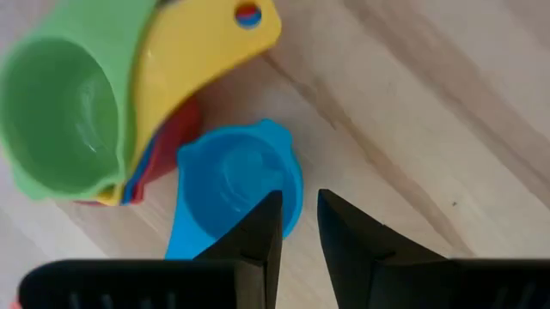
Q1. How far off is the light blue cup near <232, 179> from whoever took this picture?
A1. approximately 165 mm

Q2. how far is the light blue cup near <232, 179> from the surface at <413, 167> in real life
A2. approximately 101 mm

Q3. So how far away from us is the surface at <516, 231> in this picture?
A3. approximately 140 mm

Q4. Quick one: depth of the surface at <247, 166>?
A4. approximately 162 mm

